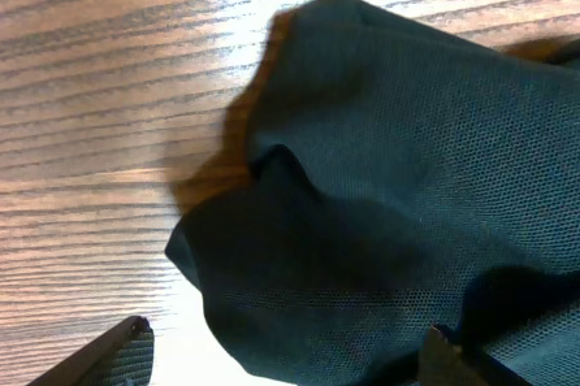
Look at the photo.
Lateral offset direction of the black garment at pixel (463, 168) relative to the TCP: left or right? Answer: right
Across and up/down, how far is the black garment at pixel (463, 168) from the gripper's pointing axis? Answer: right: 4.8 cm / up: 2.7 cm
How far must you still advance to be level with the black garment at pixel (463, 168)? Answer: roughly 3.5 cm
